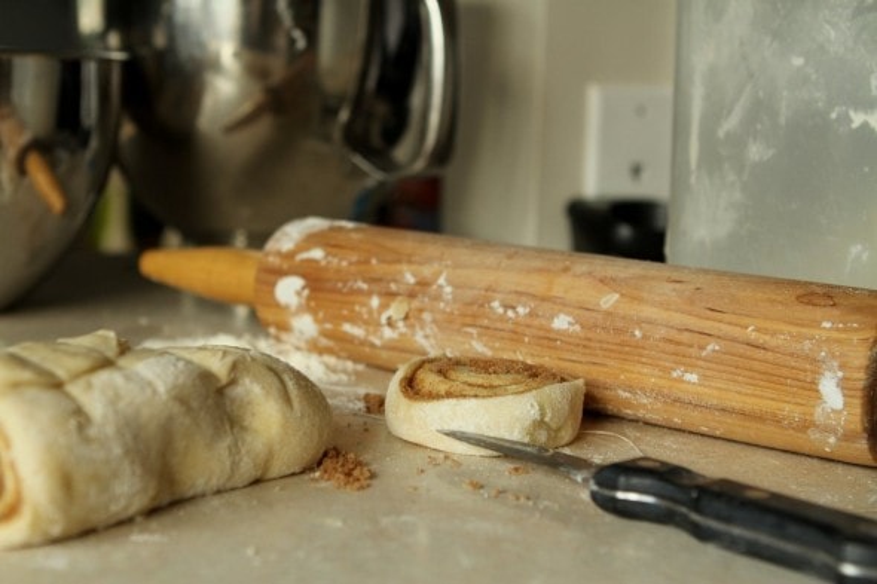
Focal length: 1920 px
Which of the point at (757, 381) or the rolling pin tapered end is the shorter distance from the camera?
The point at (757, 381)
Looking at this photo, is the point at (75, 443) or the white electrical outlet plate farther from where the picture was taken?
The white electrical outlet plate
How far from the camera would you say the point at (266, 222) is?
121.0 cm
